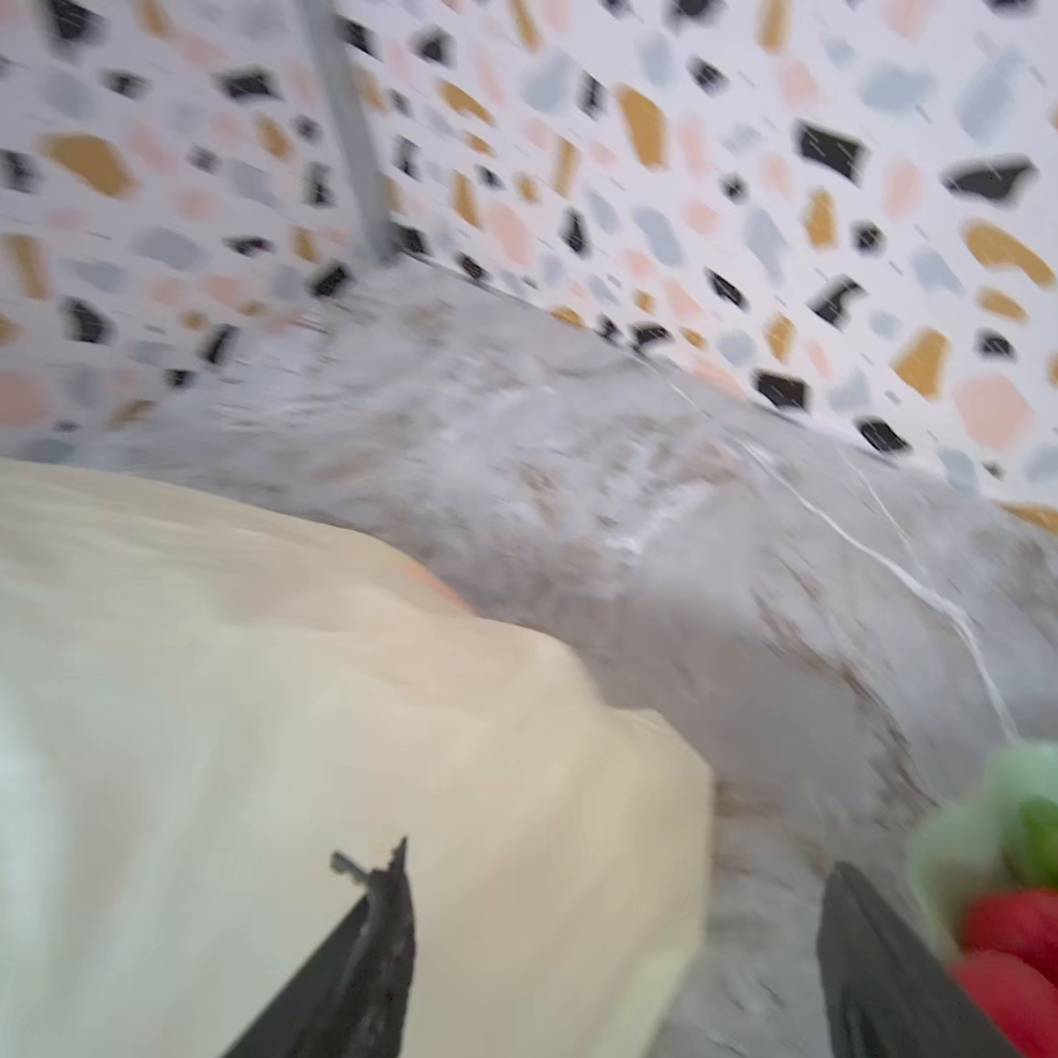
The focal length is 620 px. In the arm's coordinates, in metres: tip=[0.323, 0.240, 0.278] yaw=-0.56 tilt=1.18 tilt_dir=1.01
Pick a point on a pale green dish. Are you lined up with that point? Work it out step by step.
Pale green dish: pixel (982, 819)
Where the gripper would land, going straight down: (625, 1051)
Error right in the image ≈ 0.177 m
Error up in the image ≈ 0.084 m
Image right, in the arm's axes = (cos(yaw), sin(yaw)) = (cos(-0.56), sin(-0.56)) = (0.847, -0.531)
Image up, in the arm's axes = (-sin(yaw), cos(yaw)) = (0.531, 0.847)
Move = error right × image right + error up × image up = 0.177 × (0.847, -0.531) + 0.084 × (0.531, 0.847) = (0.195, -0.023) m
Target = tip + move = (0.323, 0.240) + (0.195, -0.023) = (0.518, 0.217) m
Length of the move = √(0.195² + (-0.023)²) = 0.196 m
Lined up (within 0.02 m)? 0.196 ≥ 0.02, so no
